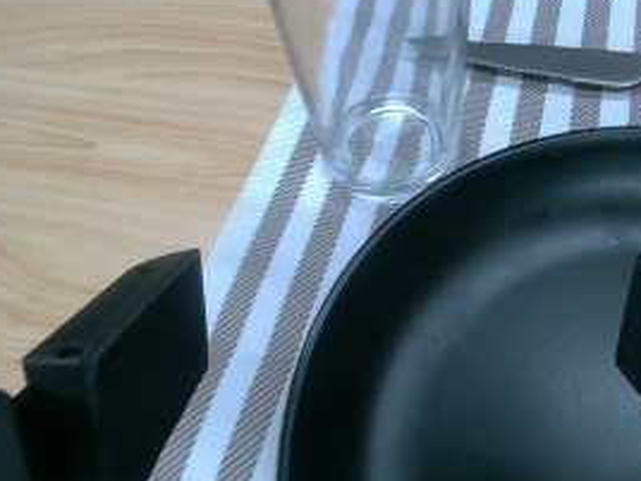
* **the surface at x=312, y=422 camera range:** 14.8cm.
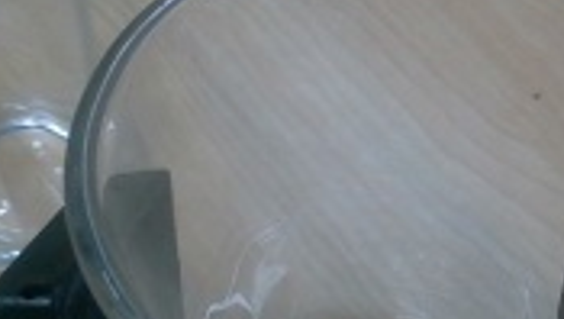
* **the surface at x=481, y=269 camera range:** 13.5cm.
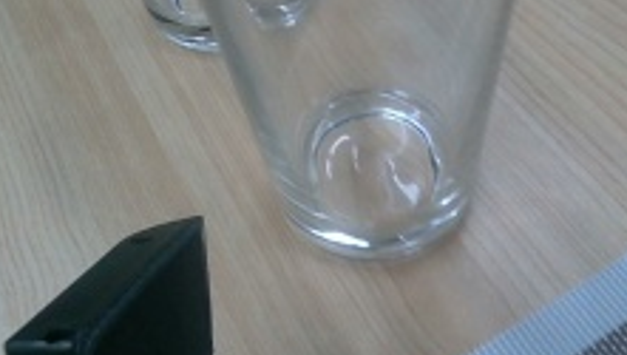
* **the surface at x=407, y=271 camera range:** 16.3cm.
